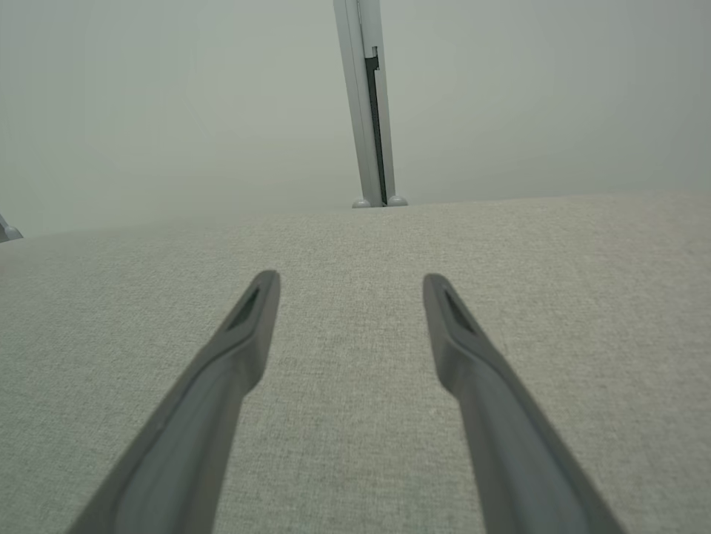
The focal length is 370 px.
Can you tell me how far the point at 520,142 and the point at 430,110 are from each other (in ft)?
0.52

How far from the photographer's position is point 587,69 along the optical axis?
1.695ft

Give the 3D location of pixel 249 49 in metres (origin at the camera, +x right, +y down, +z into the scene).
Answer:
(-0.174, -0.355, 0.579)

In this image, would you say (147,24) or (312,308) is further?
(147,24)

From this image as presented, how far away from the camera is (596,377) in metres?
0.19

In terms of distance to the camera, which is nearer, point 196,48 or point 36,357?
point 36,357

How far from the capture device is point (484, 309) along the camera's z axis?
0.777ft

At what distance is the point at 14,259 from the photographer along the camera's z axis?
444mm

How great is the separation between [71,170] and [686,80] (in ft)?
3.76

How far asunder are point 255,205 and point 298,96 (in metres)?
0.24

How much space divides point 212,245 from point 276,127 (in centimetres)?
35.7

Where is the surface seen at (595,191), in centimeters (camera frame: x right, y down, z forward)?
(41.1, -13.0, 61.3)

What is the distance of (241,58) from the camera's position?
0.59 m

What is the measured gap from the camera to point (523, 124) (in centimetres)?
57.6

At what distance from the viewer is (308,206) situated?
0.73 metres

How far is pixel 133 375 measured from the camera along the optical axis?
23.2 centimetres

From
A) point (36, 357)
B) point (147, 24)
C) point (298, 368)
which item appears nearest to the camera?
point (298, 368)

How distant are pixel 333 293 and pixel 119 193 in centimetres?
75.3

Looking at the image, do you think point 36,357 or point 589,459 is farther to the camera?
point 36,357

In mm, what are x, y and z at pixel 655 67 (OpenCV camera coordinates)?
(432, -287, 497)

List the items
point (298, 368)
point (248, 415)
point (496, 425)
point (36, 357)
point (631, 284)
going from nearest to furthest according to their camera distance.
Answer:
point (496, 425)
point (248, 415)
point (298, 368)
point (631, 284)
point (36, 357)

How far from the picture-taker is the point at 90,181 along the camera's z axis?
78.6cm

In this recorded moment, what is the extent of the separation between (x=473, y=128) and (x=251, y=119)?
1.275ft
